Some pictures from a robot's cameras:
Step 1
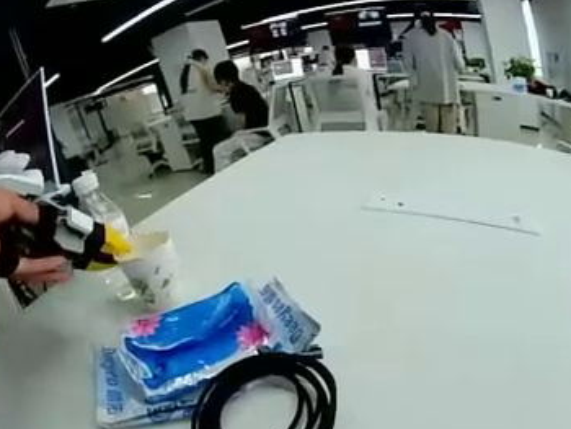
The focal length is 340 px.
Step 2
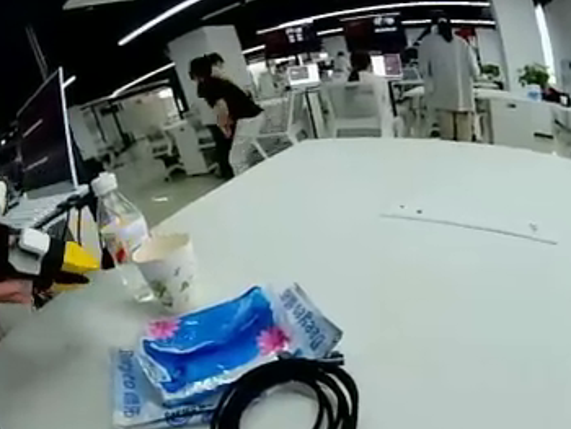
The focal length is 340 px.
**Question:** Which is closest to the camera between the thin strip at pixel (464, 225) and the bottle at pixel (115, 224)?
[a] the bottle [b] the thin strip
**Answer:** a

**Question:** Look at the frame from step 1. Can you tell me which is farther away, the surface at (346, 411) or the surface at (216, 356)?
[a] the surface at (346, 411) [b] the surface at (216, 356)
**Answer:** b

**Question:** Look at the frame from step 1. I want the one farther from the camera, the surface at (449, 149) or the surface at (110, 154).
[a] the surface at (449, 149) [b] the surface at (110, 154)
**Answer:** b

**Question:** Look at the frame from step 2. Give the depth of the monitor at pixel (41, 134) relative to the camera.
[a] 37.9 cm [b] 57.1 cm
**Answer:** b

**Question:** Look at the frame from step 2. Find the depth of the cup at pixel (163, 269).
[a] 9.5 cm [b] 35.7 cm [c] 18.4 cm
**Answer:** b

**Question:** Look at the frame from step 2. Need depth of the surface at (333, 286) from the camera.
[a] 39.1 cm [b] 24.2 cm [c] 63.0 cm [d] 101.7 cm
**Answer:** a

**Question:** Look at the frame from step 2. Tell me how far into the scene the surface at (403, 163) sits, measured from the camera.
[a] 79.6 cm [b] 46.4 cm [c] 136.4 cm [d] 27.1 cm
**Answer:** a

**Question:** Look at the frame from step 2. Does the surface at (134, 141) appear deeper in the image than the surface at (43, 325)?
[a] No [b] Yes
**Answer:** b

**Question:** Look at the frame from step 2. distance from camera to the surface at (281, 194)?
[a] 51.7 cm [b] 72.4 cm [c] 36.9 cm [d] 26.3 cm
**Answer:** b

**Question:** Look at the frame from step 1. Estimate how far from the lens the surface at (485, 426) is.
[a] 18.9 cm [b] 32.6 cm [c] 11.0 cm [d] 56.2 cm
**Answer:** a

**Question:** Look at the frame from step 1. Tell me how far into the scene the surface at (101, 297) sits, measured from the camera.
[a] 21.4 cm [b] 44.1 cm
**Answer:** b

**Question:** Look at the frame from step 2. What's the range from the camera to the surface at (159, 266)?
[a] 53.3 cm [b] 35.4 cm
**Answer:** b

